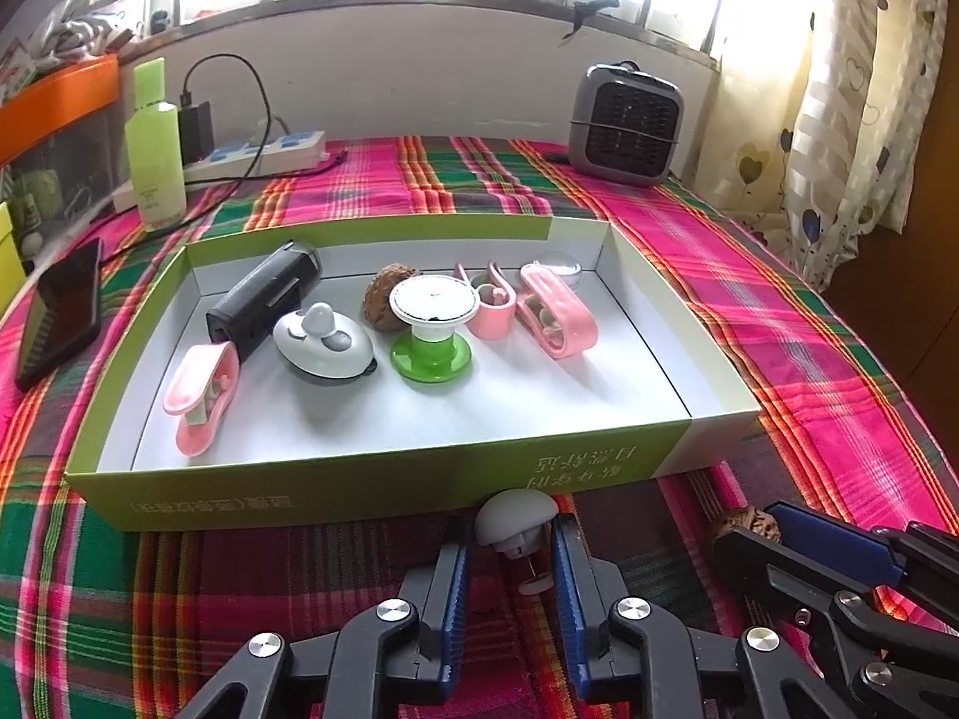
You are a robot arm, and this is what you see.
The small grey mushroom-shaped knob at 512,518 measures 1.9 centimetres across.
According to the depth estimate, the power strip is 31.9 centimetres from the camera.
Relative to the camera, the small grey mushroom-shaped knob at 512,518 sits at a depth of 11.5 centimetres.
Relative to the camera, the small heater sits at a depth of 34.5 centimetres.
